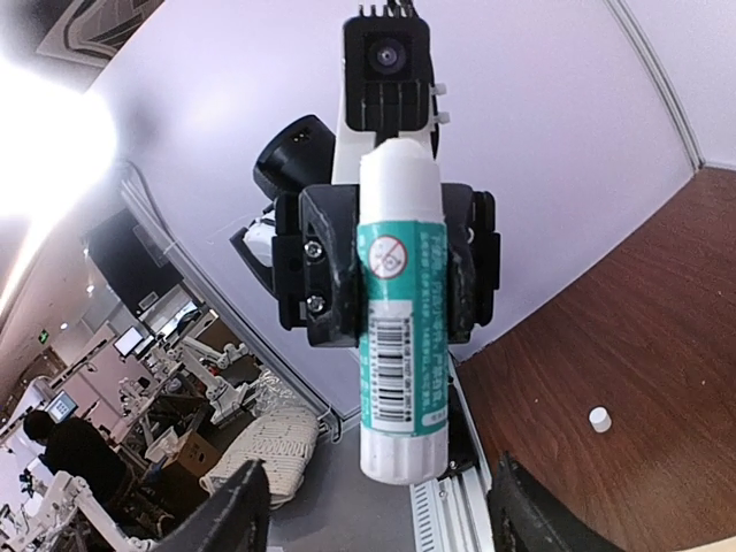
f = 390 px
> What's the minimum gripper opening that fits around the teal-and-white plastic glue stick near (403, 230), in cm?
1.9 centimeters
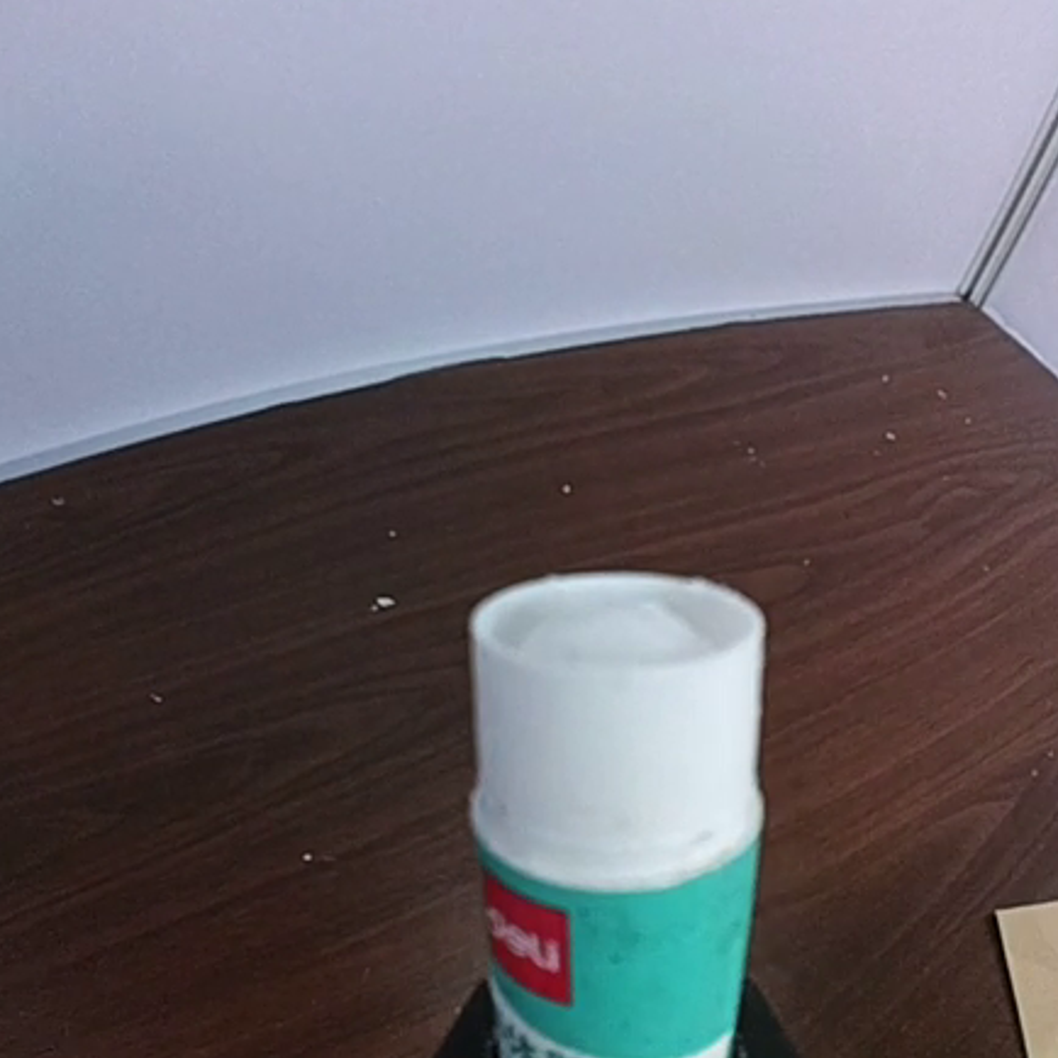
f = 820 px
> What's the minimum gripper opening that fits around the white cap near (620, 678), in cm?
2.2 centimeters
